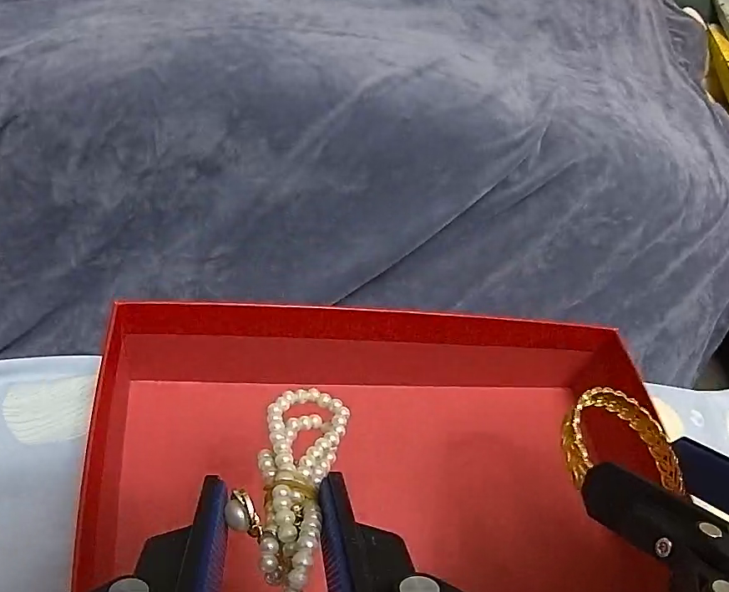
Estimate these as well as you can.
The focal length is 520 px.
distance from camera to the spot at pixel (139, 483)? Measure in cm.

17.8cm

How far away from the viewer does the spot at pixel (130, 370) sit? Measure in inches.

8.0in

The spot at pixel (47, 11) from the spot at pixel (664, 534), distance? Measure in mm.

859mm

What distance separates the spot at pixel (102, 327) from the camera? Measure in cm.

62.9cm

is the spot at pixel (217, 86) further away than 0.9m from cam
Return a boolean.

false

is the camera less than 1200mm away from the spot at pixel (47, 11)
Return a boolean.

true

